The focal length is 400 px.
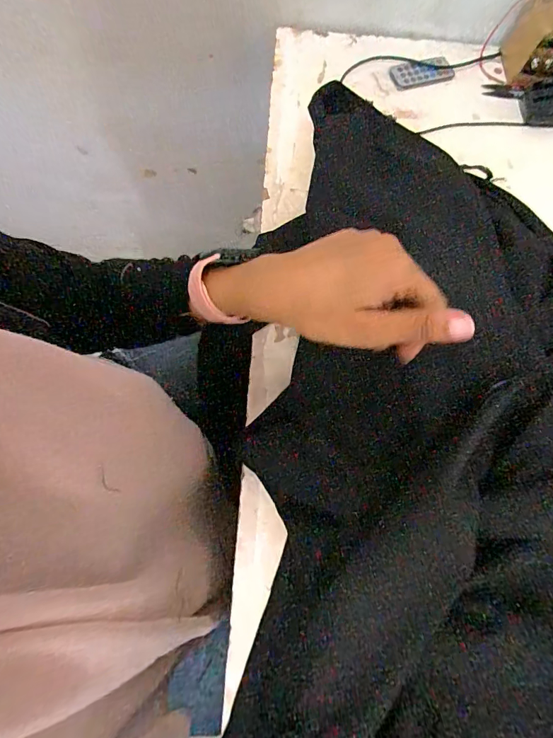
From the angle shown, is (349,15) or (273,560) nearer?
(273,560)

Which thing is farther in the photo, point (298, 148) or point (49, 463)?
point (298, 148)

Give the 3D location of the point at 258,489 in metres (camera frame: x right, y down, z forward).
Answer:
(-0.013, 0.097, 0.373)

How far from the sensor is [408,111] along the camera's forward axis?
441 millimetres

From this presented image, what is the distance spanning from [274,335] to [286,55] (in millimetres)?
385

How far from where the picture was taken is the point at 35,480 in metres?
0.178

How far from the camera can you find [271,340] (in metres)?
0.399

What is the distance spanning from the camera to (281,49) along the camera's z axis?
0.461 metres

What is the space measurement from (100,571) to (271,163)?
0.417m

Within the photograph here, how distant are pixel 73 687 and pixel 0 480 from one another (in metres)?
0.092

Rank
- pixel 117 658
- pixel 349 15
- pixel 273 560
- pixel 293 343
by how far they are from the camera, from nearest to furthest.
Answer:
1. pixel 117 658
2. pixel 273 560
3. pixel 293 343
4. pixel 349 15

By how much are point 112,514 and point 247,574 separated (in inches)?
7.21

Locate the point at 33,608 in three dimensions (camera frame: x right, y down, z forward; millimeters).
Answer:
(-90, 86, 174)

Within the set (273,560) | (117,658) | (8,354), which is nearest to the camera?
(8,354)

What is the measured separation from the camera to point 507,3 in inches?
17.17

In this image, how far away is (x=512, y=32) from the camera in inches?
16.99

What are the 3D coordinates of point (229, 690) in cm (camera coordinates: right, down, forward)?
(-3.3, 23.4, 35.1)

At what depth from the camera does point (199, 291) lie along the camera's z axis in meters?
0.282

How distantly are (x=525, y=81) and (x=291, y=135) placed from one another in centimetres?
31.4

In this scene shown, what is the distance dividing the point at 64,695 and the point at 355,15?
0.671m

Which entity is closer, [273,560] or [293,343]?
[273,560]

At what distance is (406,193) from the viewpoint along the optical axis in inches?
15.61

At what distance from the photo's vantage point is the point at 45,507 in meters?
0.182
